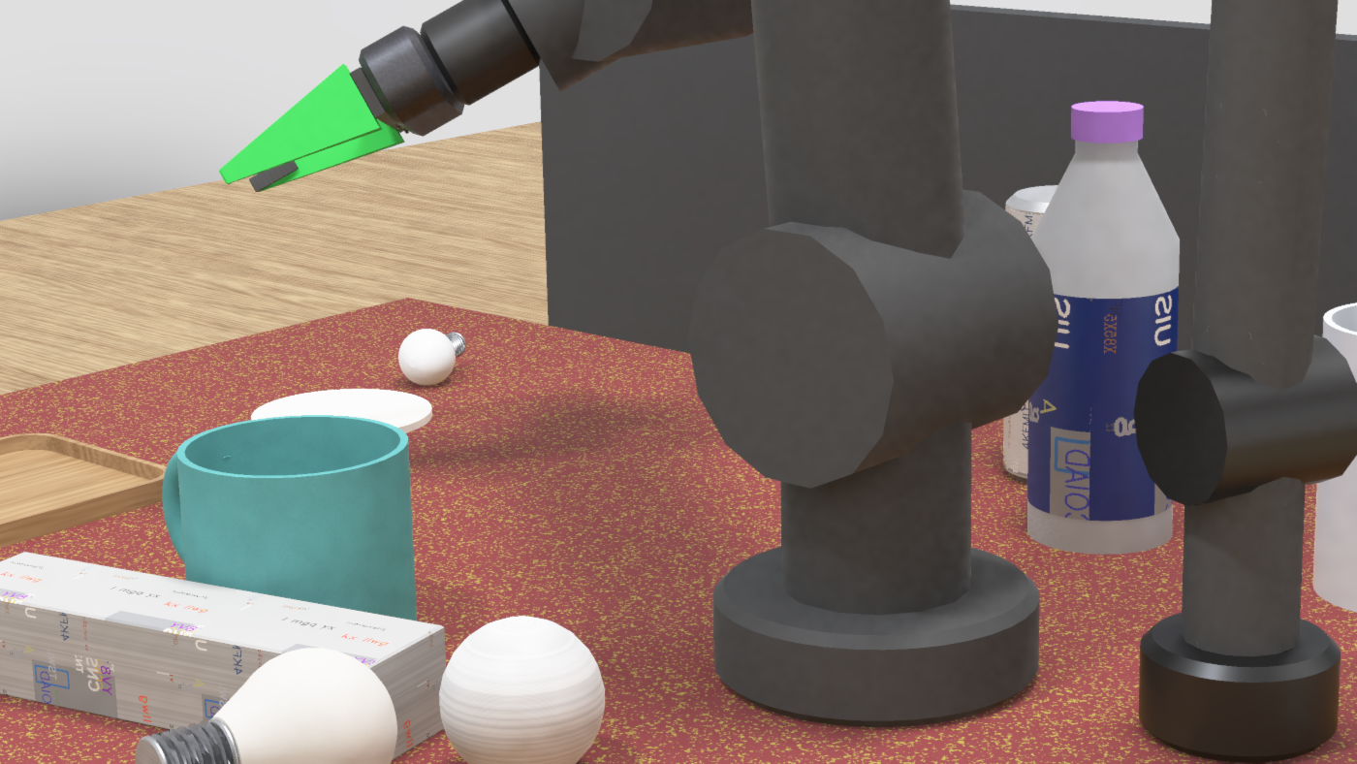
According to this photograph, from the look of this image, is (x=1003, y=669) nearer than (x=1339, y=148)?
Yes

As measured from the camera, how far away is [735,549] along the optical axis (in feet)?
3.81

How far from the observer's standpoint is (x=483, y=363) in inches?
58.79

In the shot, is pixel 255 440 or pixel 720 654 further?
pixel 255 440

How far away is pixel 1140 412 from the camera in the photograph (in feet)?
3.05

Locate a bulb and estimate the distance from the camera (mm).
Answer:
(429,355), 1431 mm

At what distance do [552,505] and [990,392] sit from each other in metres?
0.32

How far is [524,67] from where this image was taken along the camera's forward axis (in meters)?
1.20

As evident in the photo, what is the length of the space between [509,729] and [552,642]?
0.109 feet

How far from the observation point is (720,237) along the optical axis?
5.417ft

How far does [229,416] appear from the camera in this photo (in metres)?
1.40

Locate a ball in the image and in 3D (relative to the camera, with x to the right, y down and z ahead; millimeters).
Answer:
(521, 694), at (-52, 104, 888)

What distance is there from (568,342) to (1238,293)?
692 mm

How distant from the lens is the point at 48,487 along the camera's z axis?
1.27 meters

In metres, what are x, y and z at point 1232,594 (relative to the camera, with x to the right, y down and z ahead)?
(0.190, 0.073, 0.918)

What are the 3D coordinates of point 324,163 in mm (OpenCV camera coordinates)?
(-166, -102, 1249)

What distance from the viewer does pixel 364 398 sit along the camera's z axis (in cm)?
140.7

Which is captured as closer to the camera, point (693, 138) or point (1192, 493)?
point (1192, 493)

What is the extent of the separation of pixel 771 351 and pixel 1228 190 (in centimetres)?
17.1
